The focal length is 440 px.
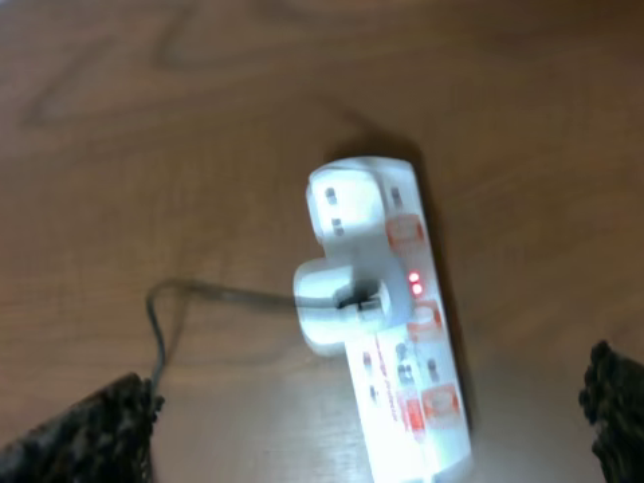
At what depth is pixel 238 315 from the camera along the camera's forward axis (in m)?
0.335

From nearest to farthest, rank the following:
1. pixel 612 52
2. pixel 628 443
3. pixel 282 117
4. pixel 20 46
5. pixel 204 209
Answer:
pixel 628 443 → pixel 612 52 → pixel 282 117 → pixel 204 209 → pixel 20 46

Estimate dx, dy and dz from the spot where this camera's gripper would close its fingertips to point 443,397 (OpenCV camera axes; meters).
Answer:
(0.070, 0.063, 0.172)

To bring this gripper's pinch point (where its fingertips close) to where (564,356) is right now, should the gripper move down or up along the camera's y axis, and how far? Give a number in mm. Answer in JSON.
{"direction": "down", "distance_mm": 38}

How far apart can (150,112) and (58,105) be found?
92 millimetres

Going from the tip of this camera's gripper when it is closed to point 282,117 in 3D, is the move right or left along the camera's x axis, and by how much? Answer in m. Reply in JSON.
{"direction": "left", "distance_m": 0.034}

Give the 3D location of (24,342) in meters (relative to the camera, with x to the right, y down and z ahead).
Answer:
(-0.264, 0.090, 0.404)

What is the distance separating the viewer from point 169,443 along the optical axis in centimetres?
36.2

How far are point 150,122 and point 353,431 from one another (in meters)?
0.280

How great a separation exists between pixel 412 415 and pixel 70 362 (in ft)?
0.979

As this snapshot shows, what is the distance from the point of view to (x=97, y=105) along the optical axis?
0.364 meters

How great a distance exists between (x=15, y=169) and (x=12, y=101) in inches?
2.31

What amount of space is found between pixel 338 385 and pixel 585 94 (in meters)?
0.251

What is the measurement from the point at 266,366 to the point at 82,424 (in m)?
0.259

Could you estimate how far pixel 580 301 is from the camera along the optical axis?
0.855 feet

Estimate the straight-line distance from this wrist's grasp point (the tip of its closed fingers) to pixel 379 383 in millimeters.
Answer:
193

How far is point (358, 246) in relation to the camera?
10.72 inches

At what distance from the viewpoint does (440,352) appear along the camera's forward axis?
26.8 cm

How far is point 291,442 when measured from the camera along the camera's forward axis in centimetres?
32.7

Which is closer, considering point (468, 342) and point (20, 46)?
point (468, 342)

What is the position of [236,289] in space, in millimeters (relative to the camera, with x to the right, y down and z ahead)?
(-64, 36, 334)

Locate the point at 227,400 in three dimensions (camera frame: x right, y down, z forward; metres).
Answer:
(-0.073, 0.123, 0.342)

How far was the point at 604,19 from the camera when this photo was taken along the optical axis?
0.246m

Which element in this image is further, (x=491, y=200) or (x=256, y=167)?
(x=256, y=167)

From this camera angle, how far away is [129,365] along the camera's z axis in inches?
14.55

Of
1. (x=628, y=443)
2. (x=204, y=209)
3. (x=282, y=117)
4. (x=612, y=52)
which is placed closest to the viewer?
(x=628, y=443)

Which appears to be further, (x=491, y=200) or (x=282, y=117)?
(x=282, y=117)
